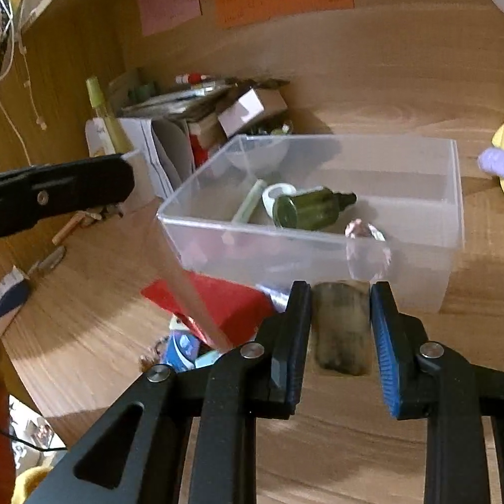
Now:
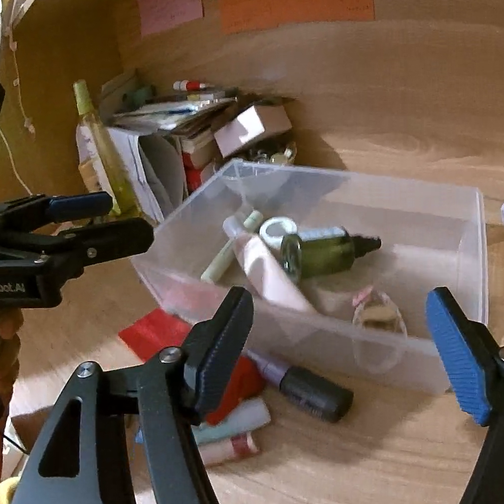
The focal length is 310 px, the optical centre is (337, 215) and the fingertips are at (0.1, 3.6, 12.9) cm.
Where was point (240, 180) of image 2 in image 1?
[244, 154]
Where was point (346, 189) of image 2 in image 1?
[337, 155]
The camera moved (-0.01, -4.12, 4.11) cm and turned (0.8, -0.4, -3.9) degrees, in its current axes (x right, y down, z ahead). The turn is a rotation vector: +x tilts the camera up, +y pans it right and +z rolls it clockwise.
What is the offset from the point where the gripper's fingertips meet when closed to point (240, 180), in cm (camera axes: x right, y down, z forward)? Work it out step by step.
Match in image 1: (244, 154)
Lens distortion: too large to triangulate
Depth by eye ≈ 33.5 cm
Right of the camera ≈ -10.9 cm
Down from the camera ≈ -3.9 cm
From the fingertips = (right, down, depth) − fingertips = (-10.9, -3.9, 33.5) − (0.1, 3.6, 12.9) = (-11.0, -7.5, 20.6) cm
If I closed now, would that point be between the fingertips? no
